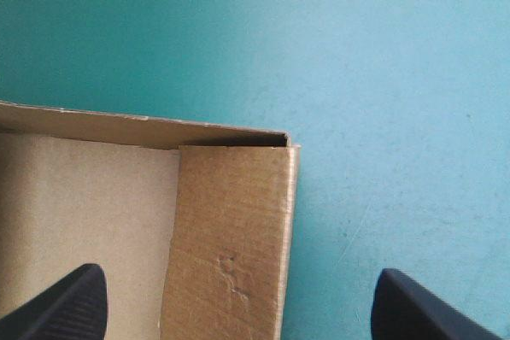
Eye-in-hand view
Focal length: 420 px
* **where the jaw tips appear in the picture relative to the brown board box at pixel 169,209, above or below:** below
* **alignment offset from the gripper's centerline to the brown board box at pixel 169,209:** 5.1 centimeters to the left / 5.5 centimeters down
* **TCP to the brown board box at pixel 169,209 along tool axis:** 18.3 centimeters
